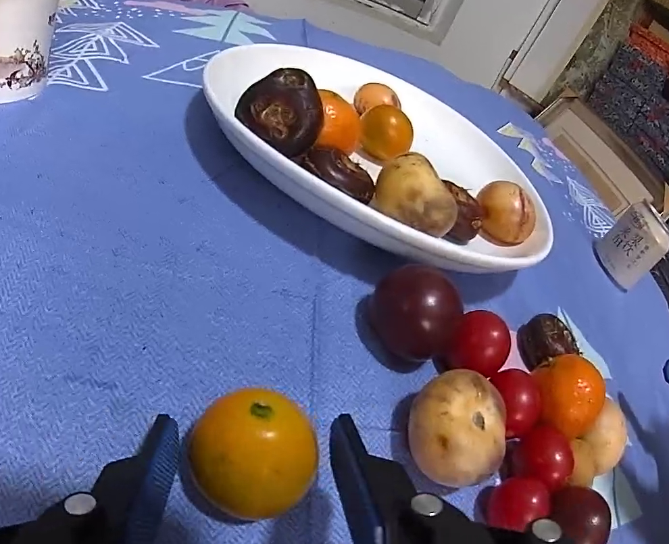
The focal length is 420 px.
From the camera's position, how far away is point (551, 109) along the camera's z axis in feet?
4.546

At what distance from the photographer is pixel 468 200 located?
0.787 feet

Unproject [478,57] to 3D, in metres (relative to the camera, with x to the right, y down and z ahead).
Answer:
(0.567, -0.801, 1.340)

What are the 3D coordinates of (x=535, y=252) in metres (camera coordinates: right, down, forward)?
(0.121, -0.015, 0.228)

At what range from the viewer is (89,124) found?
0.202 metres

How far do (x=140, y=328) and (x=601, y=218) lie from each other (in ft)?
1.907

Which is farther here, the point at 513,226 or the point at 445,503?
the point at 513,226

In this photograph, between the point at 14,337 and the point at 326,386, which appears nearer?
the point at 14,337

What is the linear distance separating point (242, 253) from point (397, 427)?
3.88 inches

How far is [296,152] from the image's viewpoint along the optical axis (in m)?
0.194

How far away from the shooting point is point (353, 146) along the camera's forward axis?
0.230 m

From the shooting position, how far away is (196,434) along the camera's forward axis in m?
0.100

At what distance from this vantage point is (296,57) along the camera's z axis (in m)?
0.314

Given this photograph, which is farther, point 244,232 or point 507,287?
point 507,287

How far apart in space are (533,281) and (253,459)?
256mm

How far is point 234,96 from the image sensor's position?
244 mm

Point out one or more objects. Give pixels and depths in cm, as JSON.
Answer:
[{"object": "blue tabletop", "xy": [23, 298], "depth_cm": 12.1}, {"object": "white oval dish", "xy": [516, 261], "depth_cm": 20.0}]

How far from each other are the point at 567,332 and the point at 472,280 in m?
0.068
